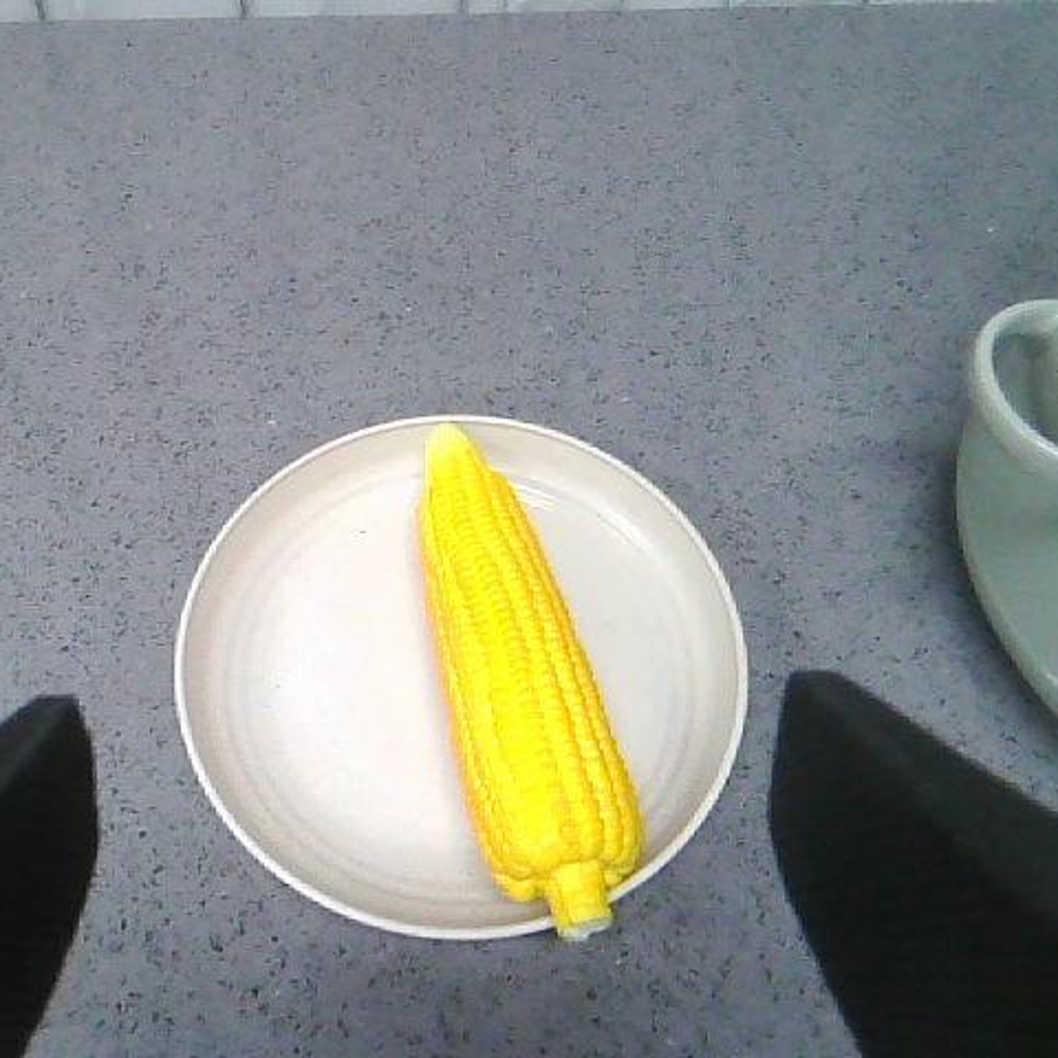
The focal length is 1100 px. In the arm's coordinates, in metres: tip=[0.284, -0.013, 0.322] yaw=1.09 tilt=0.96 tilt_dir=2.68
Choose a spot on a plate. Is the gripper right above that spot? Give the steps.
Plate: at (311, 710)
Spot straight below the gripper: (433, 1042)
Gap right in the image ≈ -0.042 m
Gap up in the image ≈ 0.101 m
Image right, in the arm's axes = (cos(yaw), sin(yaw)) = (cos(1.09), sin(1.09)) = (0.462, 0.887)
Image up, in the arm's axes = (-sin(yaw), cos(yaw)) = (-0.887, 0.462)
Move = gap right · image right + gap up · image up = -0.042 · (0.462, 0.887) + 0.101 · (-0.887, 0.462) = (-0.109, 0.009) m
Target = tip + move = (0.284, -0.013) + (-0.109, 0.009) = (0.175, -0.004) m
Distance to move = √((-0.109)² + 0.009²) = 0.109 m
Lined up (within 0.02 m)? 0.109 ≥ 0.02, so no
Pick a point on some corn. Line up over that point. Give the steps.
Corn: at (547, 781)
Spot straight below the gripper: (433, 1042)
Gap right in the image ≈ 0.034 m
Gap up in the image ≈ 0.061 m
Image right, in the arm's axes = (cos(yaw), sin(yaw)) = (cos(1.09), sin(1.09)) = (0.462, 0.887)
Image up, in the arm's axes = (-sin(yaw), cos(yaw)) = (-0.887, 0.462)
Move = gap right · image right + gap up · image up = 0.034 · (0.462, 0.887) + 0.061 · (-0.887, 0.462) = (-0.038, 0.058) m
Target = tip + move = (0.284, -0.013) + (-0.038, 0.058) = (0.246, 0.045) m
Distance to move = √((-0.038)² + 0.058²) = 0.069 m
Lined up to begin with (within 0.02 m)? 0.069 ≥ 0.02, so no
